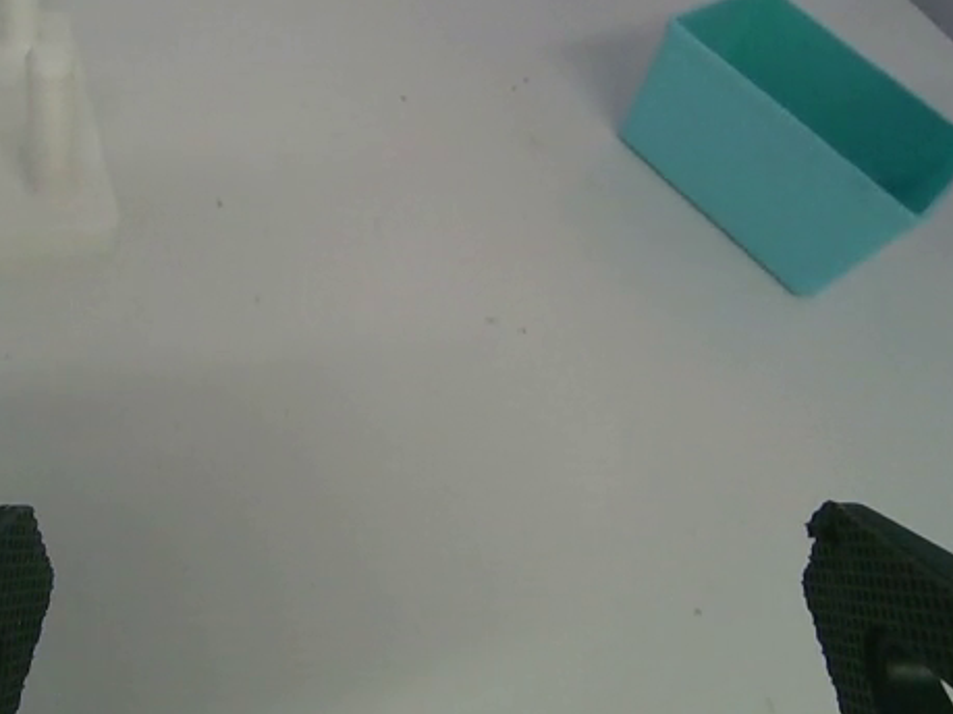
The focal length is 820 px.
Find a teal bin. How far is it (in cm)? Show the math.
Location: (814, 158)
Edge pixels: (669, 24), (900, 232)
Size in pixels = sqrt((900 - 669)^2 + (232 - 24)^2) = 311 px
Real size: about 13.7 cm
Distance = focal length * real size / size in pixels = 820 * 13.7 / 311 = 36.1 cm
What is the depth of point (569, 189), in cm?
39.0
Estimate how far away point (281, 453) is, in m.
0.260
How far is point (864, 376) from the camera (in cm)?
37.2
